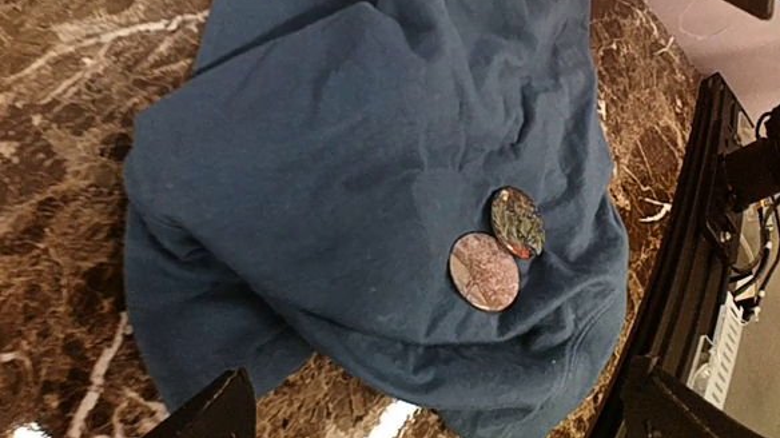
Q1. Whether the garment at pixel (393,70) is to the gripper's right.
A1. Nope.

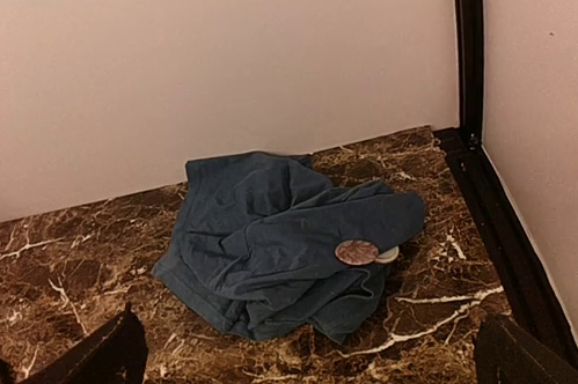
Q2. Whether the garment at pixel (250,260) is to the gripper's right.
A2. Nope.

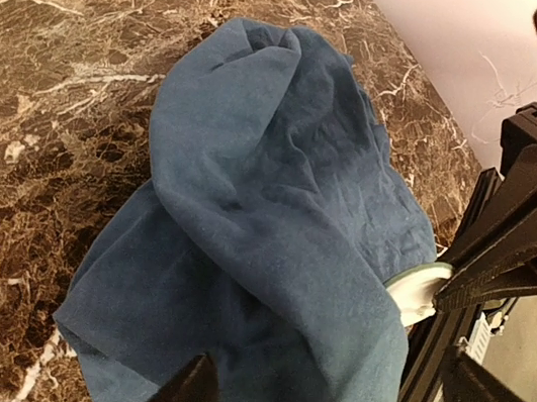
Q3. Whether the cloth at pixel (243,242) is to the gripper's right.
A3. Nope.

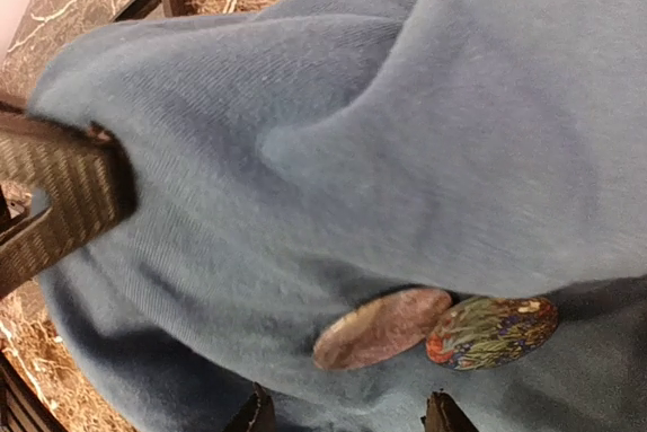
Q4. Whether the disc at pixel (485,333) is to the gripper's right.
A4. Yep.

